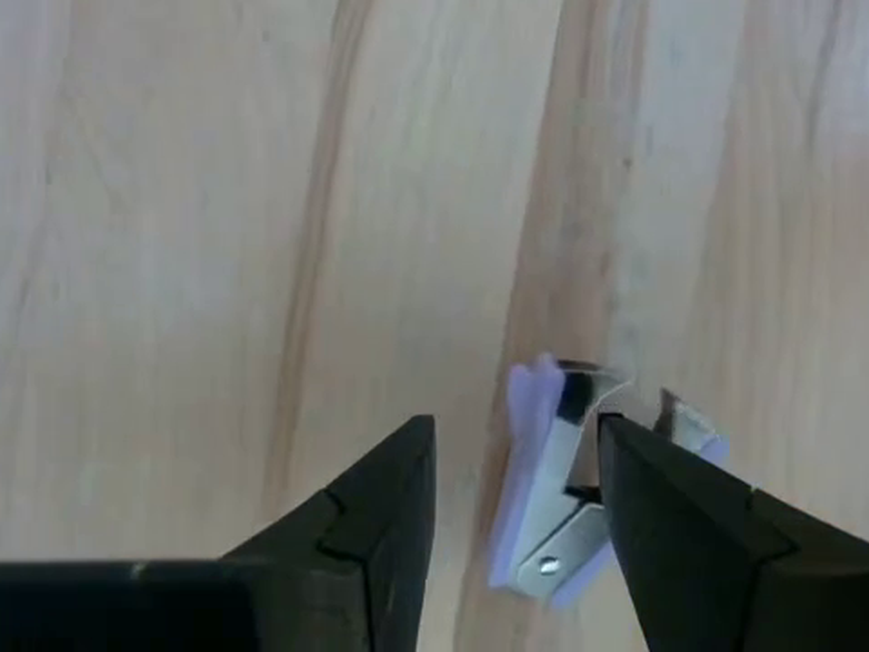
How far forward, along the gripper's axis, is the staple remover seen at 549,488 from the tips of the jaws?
Approximately 0.9 centimeters.
